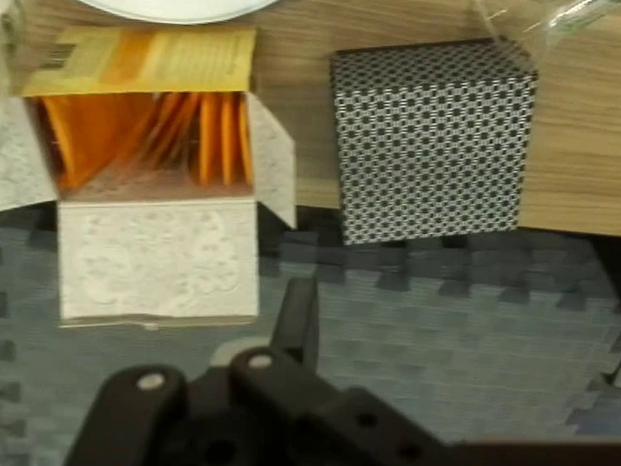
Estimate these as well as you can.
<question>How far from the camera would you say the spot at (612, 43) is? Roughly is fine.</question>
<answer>approximately 38 cm</answer>
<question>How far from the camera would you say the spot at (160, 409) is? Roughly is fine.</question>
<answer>approximately 10 cm</answer>
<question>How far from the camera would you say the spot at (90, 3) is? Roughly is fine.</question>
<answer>approximately 35 cm</answer>
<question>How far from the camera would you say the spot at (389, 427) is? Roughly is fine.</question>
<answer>approximately 9 cm</answer>
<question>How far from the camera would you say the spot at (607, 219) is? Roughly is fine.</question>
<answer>approximately 47 cm</answer>
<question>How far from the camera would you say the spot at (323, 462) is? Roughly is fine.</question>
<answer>approximately 9 cm</answer>
